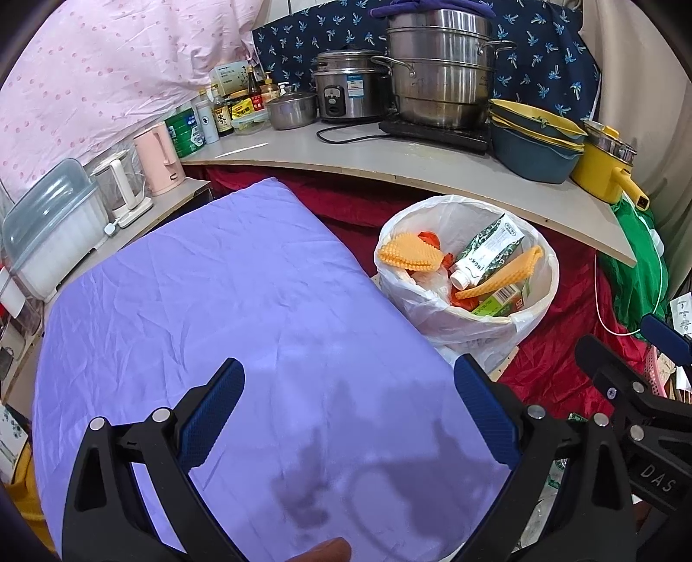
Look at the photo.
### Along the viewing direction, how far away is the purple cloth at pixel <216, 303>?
Its depth is about 31.6 centimetres.

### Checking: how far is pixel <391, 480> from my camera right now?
It's roughly 16.9 centimetres from the lens.

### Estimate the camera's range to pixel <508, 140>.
Estimated at 40.8 centimetres.

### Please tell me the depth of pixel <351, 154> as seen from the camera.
The camera is 54.2 centimetres from pixel <351, 154>.

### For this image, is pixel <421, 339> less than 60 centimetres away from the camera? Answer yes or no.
yes

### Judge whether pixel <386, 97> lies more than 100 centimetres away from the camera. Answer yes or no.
no

